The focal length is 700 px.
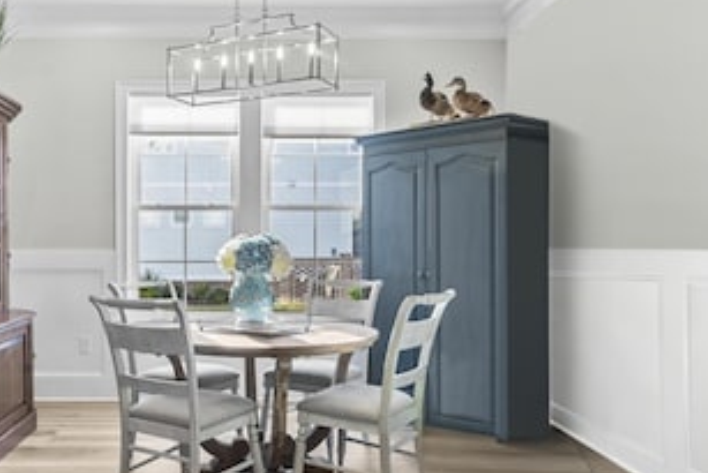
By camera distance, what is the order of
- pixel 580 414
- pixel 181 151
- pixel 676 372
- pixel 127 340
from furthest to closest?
pixel 181 151 → pixel 580 414 → pixel 676 372 → pixel 127 340

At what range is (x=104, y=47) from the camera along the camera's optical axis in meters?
4.73

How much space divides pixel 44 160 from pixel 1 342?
1654 mm

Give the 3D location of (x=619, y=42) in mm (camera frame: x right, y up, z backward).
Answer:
(1289, 963, -3711)

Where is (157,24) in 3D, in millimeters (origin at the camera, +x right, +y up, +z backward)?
(-1380, 1480, -4750)

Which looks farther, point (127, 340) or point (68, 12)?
point (68, 12)

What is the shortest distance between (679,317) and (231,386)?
2.07 m

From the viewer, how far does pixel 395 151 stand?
14.8 ft

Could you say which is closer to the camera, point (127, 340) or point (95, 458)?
point (127, 340)

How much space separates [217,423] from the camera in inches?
106

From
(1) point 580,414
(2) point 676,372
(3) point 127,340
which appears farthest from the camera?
(1) point 580,414

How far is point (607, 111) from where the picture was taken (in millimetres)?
3841

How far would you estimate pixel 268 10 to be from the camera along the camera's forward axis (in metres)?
4.77

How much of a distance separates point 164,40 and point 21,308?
2121 mm

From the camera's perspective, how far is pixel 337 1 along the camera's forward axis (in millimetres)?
4766

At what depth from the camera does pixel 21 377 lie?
3813mm

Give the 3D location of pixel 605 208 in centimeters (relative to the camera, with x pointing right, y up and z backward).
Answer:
(128, 14, -386)

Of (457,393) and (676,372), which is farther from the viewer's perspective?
(457,393)

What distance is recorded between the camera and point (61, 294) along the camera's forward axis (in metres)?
4.67

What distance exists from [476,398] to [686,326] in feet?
4.42

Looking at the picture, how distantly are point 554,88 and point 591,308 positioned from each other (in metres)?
1.36

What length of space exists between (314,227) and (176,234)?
3.27 feet

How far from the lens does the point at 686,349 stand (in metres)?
3.20
